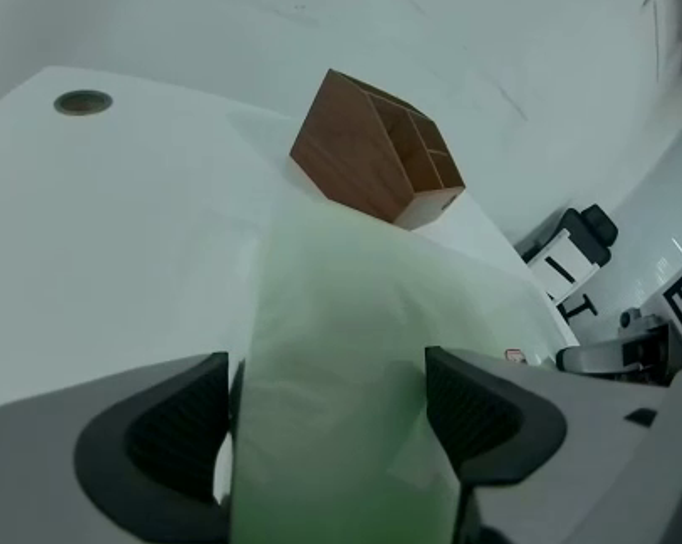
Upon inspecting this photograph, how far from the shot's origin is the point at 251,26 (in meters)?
0.34

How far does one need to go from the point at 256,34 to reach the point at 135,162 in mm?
422

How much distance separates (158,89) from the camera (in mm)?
252

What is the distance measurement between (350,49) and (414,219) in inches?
19.33

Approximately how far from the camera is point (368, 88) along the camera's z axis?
270 millimetres

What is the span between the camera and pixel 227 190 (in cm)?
22.4

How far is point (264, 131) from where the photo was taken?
31.9 centimetres

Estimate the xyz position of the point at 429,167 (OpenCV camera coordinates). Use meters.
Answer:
(0.109, -0.125, 0.281)

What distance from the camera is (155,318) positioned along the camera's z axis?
13.8cm

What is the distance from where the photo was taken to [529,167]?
1055 mm

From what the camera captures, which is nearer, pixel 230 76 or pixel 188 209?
pixel 188 209

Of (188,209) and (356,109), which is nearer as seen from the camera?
(188,209)

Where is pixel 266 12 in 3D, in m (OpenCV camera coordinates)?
(-0.148, -0.505, 0.329)

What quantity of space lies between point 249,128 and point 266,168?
0.313 feet

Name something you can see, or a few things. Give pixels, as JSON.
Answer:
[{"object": "folder", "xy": [343, 334]}]

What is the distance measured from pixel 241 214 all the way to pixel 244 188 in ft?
0.12

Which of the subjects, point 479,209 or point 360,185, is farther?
point 479,209

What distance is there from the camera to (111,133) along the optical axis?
0.18 metres
